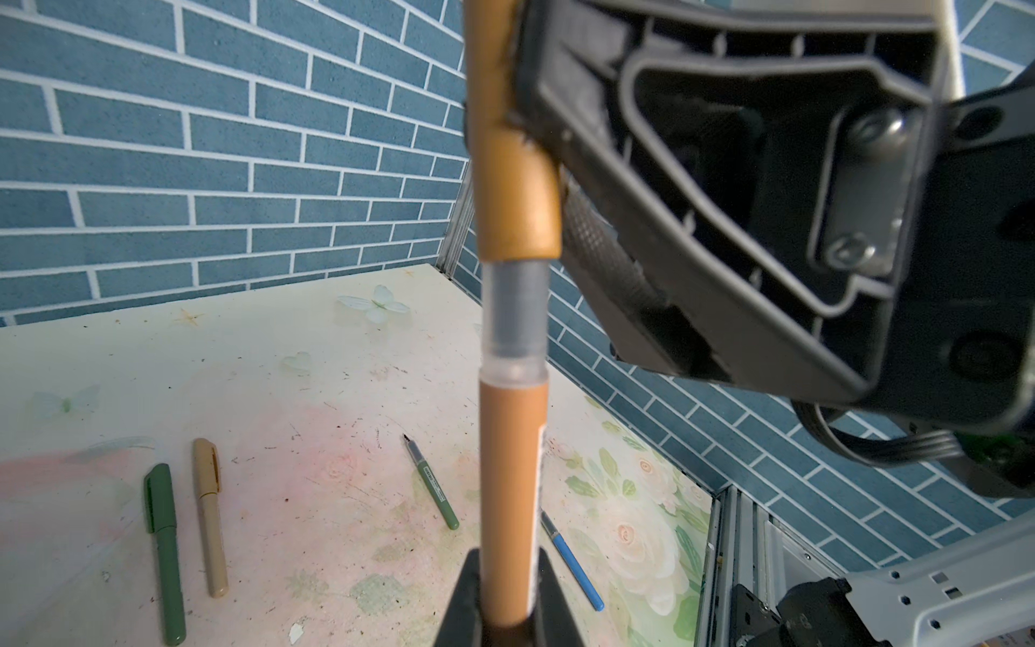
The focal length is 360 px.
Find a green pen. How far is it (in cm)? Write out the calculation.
Pixel: (433, 486)
Edges: (405, 434), (456, 529)
Apparent size = sqrt((456 - 405)^2 + (529 - 434)^2) = 108 px
Real size ≈ 12.3 cm
Distance = focal length * real size / apparent size = 360 * 12.3 / 108 = 41.0 cm
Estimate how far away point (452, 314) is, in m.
0.704
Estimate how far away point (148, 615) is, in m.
0.256
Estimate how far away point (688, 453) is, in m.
0.703
